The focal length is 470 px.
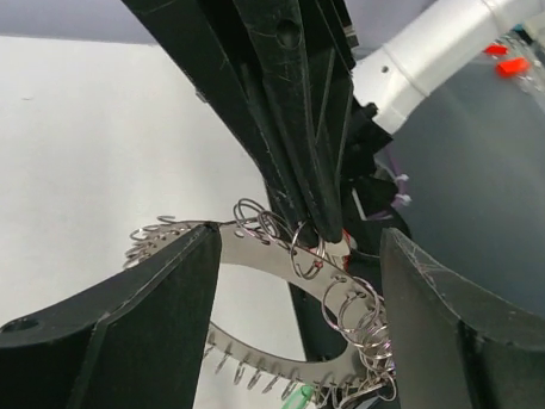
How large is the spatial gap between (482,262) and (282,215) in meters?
0.447

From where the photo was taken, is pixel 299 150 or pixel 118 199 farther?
pixel 118 199

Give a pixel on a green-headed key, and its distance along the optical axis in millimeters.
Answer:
[292,408], 409 millimeters

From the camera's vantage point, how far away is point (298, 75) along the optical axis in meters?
0.158

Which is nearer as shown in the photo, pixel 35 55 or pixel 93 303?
pixel 93 303

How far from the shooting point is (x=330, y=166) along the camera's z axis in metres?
0.189

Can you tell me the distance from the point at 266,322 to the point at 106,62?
1.252ft

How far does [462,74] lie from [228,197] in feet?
1.624

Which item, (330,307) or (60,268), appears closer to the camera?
(330,307)

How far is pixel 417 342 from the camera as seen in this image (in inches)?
3.60

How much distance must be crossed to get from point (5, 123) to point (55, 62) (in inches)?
4.27

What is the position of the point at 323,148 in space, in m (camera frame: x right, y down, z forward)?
(0.021, -0.022, 0.185)

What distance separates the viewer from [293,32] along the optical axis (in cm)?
15.4

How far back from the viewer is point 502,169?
65.3cm

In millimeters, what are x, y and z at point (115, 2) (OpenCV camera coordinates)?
(-210, -270, 632)

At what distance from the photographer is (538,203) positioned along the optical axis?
2.067 feet

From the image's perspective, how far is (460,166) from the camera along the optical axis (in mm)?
638

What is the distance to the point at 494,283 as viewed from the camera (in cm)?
53.4
